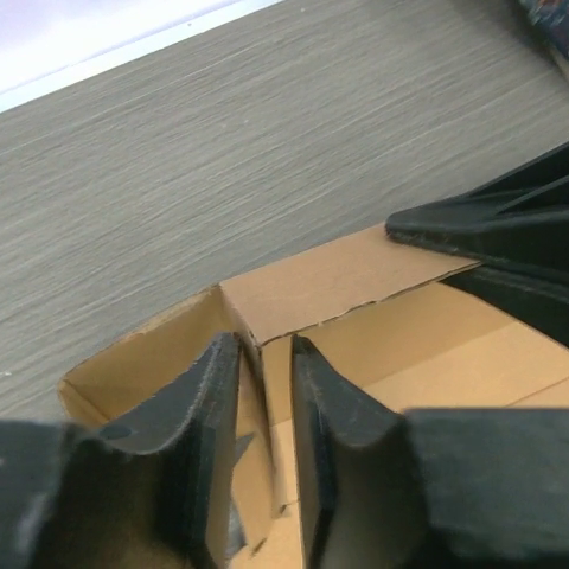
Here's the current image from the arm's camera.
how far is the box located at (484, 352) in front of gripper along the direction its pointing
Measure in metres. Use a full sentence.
The approach depth from the fingertips to the box located at (484, 352) is about 0.106m.
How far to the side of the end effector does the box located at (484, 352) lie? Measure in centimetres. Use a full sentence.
The TCP must translate sideways to align with the box located at (484, 352), by 16.6cm right.
